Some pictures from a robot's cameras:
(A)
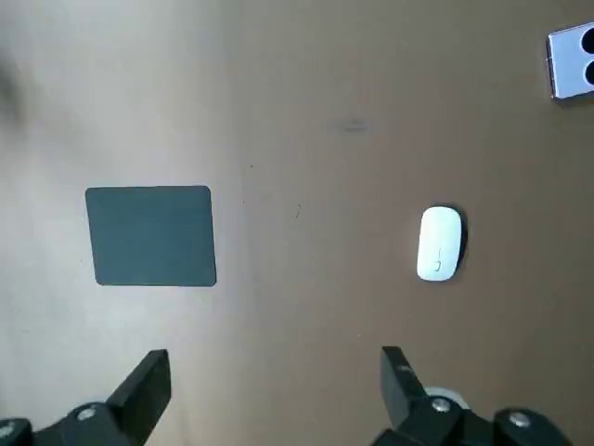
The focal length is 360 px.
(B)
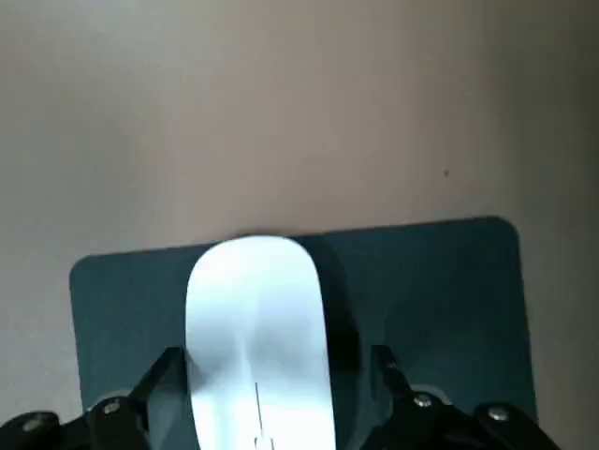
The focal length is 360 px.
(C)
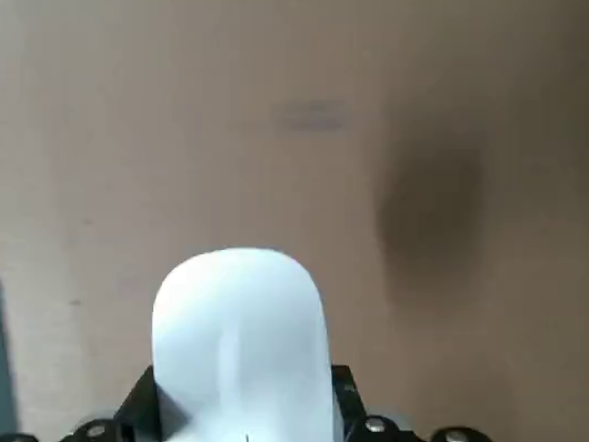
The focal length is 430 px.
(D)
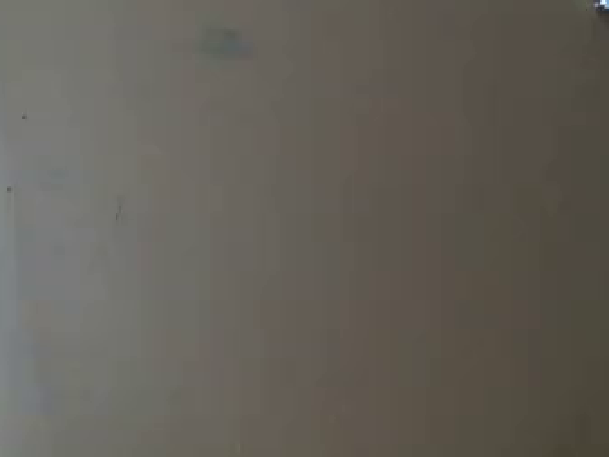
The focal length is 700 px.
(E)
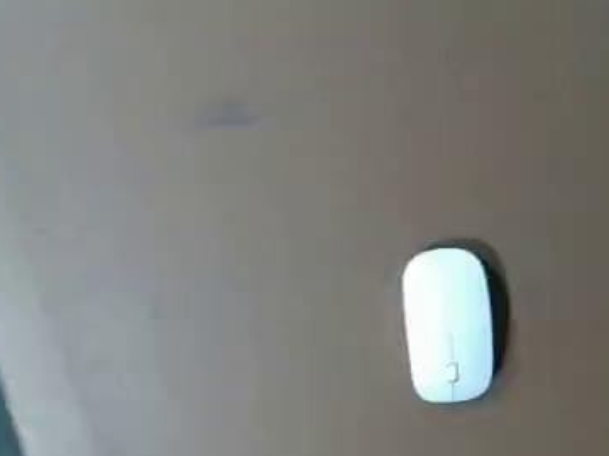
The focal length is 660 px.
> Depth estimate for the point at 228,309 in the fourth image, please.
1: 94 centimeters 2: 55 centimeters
2: 55 centimeters
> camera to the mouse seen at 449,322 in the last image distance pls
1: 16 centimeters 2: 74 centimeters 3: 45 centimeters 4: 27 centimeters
3: 45 centimeters
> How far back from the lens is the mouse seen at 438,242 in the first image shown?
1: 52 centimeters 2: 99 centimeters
1: 52 centimeters
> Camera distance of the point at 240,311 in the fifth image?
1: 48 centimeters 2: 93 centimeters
1: 48 centimeters
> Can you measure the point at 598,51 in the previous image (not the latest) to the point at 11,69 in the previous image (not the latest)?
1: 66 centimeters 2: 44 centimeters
2: 44 centimeters
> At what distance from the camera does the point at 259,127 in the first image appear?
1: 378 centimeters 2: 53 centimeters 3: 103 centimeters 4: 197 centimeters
2: 53 centimeters
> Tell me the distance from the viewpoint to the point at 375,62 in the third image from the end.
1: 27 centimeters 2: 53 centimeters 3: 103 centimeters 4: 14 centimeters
1: 27 centimeters
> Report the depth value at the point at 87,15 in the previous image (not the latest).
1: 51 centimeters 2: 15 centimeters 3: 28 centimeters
1: 51 centimeters
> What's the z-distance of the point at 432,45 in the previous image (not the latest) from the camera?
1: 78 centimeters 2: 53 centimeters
2: 53 centimeters
